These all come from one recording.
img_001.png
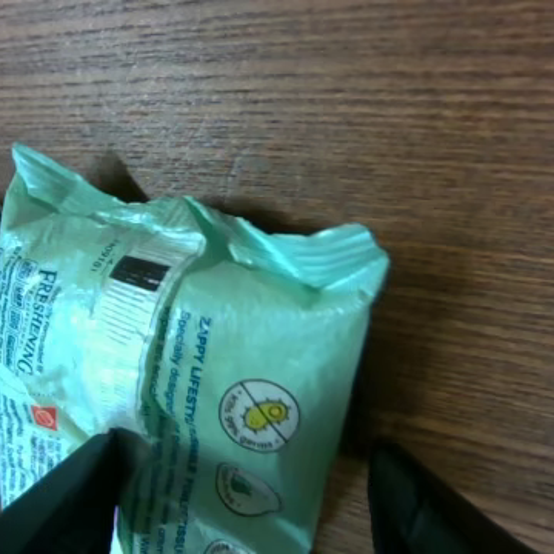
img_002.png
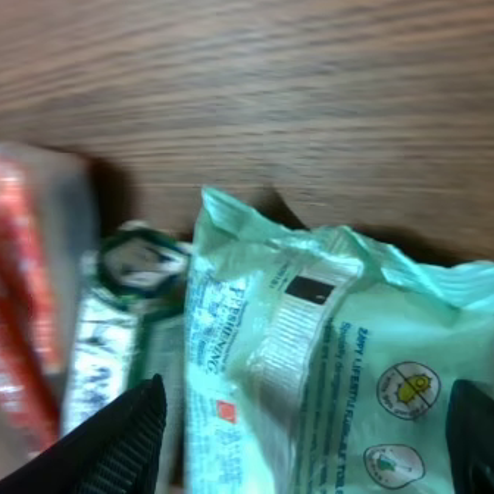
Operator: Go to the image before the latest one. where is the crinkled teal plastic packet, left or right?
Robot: left
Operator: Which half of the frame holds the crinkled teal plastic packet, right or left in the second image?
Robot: right
